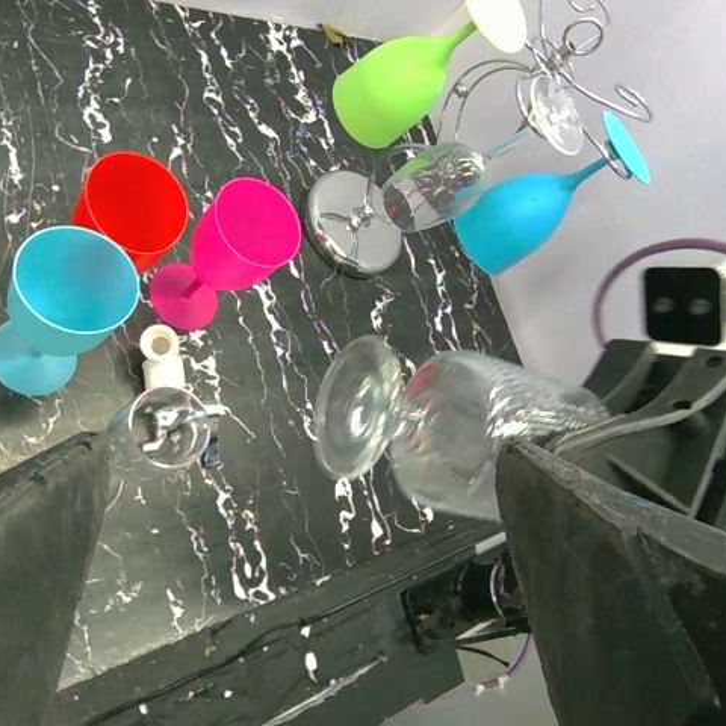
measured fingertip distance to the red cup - 447 mm
